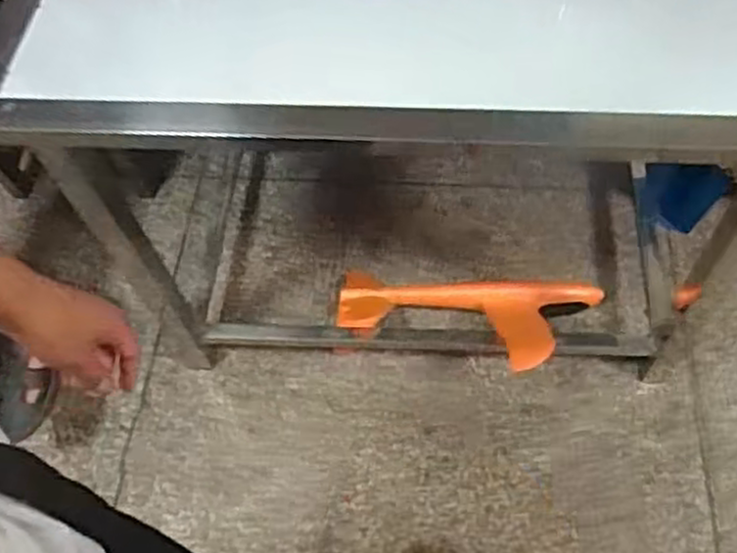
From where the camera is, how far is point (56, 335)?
1.717 feet

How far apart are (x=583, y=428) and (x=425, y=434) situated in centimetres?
25.3

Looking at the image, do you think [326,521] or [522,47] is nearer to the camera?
[522,47]

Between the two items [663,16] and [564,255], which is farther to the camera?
[564,255]

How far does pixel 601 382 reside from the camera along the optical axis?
4.126 ft

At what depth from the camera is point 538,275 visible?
1357 mm

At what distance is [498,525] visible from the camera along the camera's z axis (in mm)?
1178

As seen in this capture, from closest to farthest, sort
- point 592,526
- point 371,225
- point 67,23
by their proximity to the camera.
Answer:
point 67,23 → point 592,526 → point 371,225

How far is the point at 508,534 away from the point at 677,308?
0.443 m

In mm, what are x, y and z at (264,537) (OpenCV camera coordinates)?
(-149, 381, 1203)

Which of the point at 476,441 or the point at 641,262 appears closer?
the point at 476,441

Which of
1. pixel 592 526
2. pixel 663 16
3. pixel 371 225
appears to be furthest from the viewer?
pixel 371 225

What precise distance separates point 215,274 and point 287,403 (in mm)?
278

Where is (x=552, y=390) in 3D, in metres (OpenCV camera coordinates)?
(0.303, 0.182, 1.257)

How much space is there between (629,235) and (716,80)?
536mm

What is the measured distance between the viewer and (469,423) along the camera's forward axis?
49.32 inches

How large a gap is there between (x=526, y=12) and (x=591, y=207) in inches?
24.67

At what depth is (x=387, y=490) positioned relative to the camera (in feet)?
3.991

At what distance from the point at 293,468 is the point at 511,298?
447 mm

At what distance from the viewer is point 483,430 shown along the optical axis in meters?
1.249

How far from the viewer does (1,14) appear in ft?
3.603

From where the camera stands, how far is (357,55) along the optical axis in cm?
99.0

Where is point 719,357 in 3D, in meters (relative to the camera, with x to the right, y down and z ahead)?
(0.592, 0.135, 1.269)
